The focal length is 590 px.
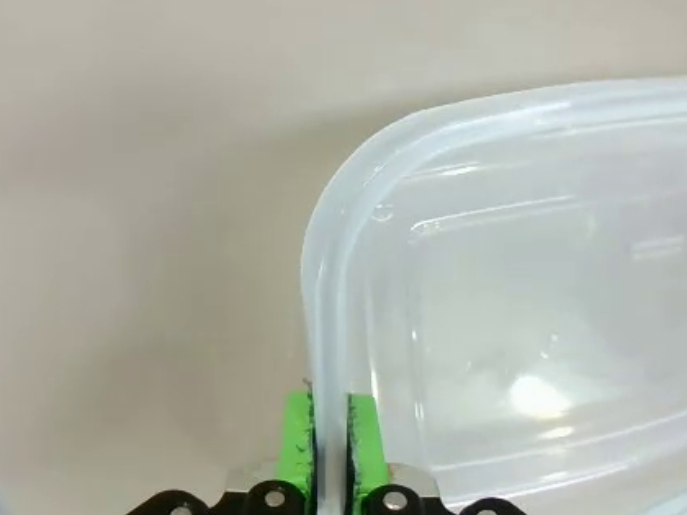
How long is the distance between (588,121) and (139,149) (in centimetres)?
17.4

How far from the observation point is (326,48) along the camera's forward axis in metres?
0.210

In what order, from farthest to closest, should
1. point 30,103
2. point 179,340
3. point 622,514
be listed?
point 622,514 > point 179,340 > point 30,103

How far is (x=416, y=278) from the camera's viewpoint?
0.224m

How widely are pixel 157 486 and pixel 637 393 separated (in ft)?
0.744

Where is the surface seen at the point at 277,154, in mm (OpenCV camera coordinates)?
(-24, -38, 217)

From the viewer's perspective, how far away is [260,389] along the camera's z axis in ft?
0.779

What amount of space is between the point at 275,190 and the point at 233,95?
0.039 m

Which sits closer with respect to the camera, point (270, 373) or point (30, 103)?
point (30, 103)

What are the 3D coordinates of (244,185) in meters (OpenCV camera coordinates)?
(-0.037, -0.027, 0.218)

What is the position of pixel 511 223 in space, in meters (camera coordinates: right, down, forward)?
(0.065, -0.014, 0.223)

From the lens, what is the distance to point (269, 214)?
222 mm

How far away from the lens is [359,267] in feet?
0.722

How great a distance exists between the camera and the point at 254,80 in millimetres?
210

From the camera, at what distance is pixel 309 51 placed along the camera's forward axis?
0.688ft

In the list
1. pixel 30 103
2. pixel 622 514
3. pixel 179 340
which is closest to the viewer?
pixel 30 103

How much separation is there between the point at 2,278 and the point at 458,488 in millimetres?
218

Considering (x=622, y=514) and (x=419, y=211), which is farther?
(x=622, y=514)

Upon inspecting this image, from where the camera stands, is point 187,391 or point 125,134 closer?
point 125,134

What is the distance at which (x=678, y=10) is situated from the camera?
0.734 feet

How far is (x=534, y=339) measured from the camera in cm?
23.9

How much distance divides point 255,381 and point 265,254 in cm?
5.4

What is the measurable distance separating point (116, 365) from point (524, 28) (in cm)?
21.3
